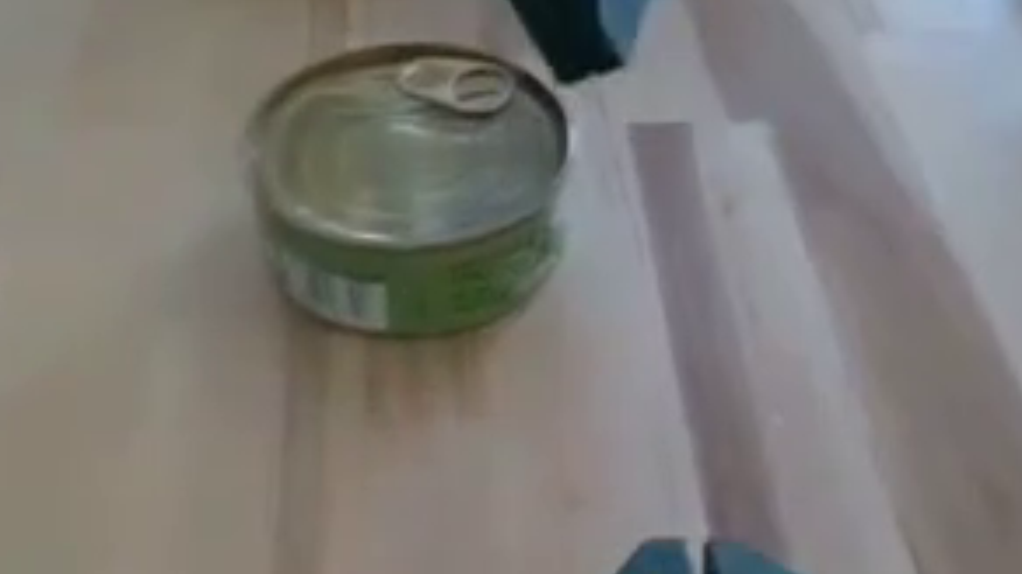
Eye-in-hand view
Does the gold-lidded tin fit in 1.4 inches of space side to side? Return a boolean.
False
